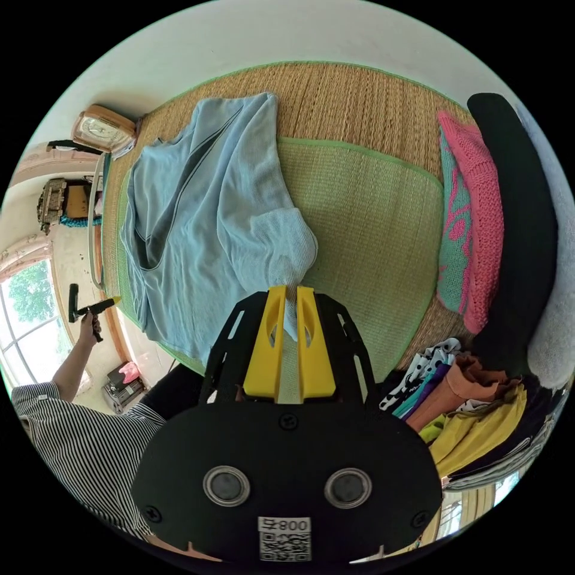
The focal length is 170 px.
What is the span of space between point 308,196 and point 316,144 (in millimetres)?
112

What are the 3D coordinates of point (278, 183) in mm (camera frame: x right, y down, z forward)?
(-15, -206, 276)

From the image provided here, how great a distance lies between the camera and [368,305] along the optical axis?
304 mm

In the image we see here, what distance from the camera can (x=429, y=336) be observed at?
27.7 centimetres

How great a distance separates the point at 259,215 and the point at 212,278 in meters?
0.21

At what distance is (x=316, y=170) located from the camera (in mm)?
261

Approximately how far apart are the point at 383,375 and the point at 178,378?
70.1cm

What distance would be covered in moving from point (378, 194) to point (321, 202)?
0.10m

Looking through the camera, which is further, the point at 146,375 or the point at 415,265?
the point at 146,375

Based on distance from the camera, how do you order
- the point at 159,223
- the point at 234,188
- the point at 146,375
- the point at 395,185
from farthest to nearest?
the point at 146,375, the point at 159,223, the point at 234,188, the point at 395,185

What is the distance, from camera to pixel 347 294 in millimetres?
311

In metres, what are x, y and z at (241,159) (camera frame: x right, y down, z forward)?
(-0.092, -0.272, 0.269)

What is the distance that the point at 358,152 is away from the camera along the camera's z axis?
0.742 ft

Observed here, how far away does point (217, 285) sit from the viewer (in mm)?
405

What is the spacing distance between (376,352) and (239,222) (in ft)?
1.31

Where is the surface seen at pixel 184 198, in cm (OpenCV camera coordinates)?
(-28.0, -25.7, 36.2)

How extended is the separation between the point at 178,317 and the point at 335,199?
567 mm

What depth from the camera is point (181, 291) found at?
17.85 inches

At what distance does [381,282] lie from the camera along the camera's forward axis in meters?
0.28

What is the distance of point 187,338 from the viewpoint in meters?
0.49

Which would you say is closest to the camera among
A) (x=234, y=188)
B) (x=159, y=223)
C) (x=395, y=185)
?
(x=395, y=185)

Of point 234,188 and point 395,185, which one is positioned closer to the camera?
point 395,185

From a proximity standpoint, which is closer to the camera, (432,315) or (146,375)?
(432,315)
